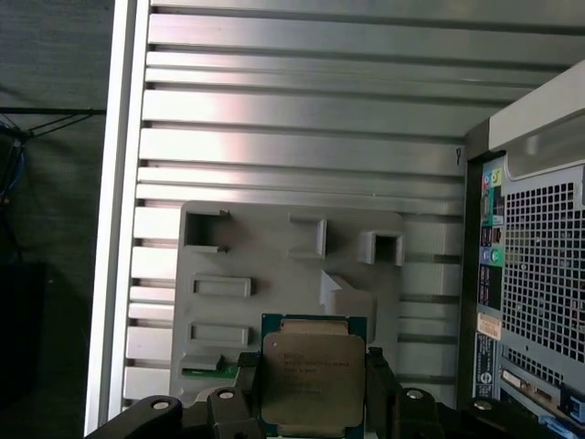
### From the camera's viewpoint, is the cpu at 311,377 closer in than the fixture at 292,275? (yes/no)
Yes.

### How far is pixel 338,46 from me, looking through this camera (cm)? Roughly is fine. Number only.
37

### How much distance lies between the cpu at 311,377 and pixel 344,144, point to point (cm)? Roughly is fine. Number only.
26

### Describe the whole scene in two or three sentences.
A black gripper at the bottom of the view holds a square processor chip with a metal lid above a grey plastic fixture. The fixture rests on a silvery, slatted metal surface and has several raised holders, one with a green strip in it. On the right is a computer case with a perforated metal panel and coloured ports, and the floor to the left is dark.

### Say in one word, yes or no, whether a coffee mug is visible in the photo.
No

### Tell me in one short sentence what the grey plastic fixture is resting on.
The grey plastic fixture is on a slatted metal surface.

